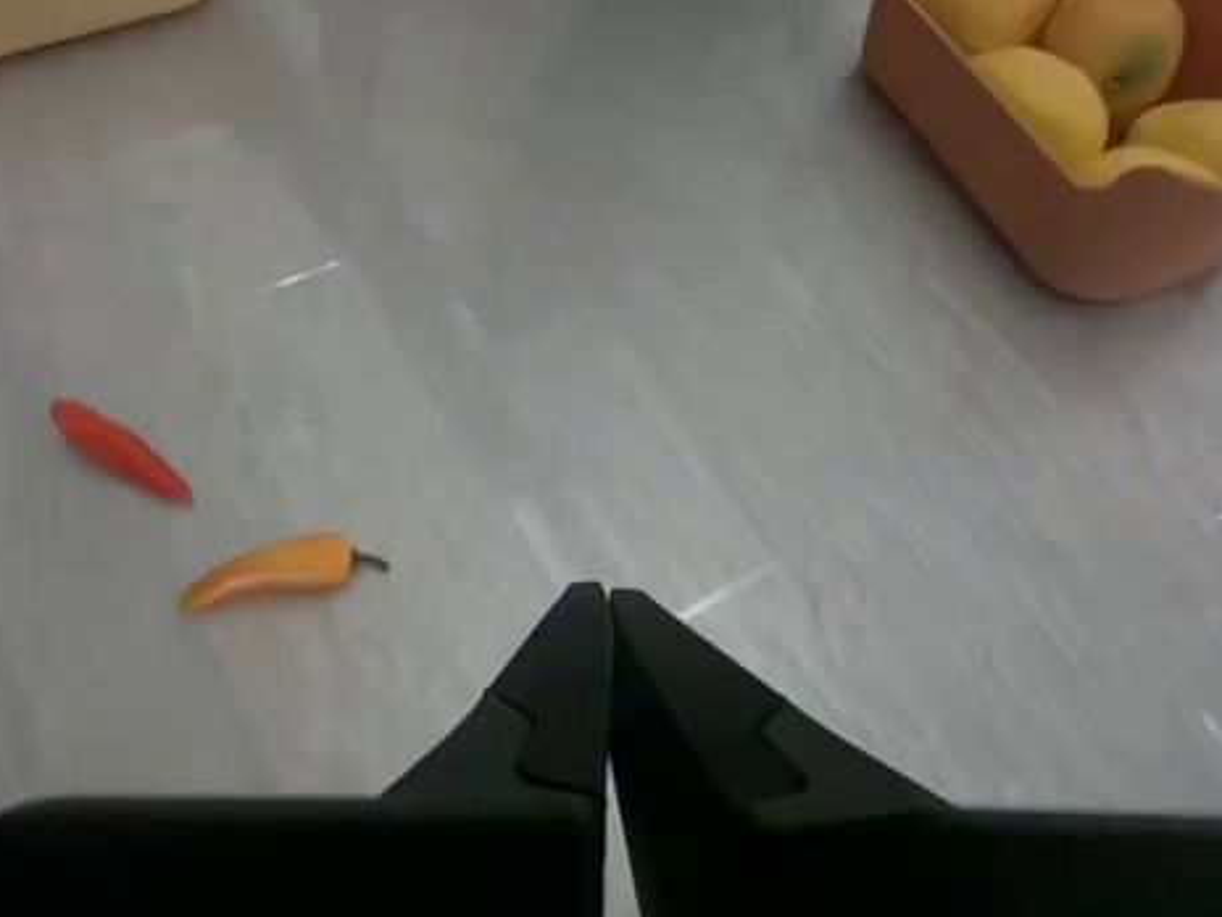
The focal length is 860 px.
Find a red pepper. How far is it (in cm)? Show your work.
Position in the image: (98, 438)
Opposite edges: (51, 406), (191, 499)
Apparent span = √((191 - 51)² + (499 - 406)²) = 168 px
True span ≈ 5.7 cm
Distance = focal length × true span / apparent span = 860 × 5.7 / 168 = 29.2 cm
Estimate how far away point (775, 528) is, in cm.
30.1
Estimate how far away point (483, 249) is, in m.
0.350
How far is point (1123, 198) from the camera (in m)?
0.302
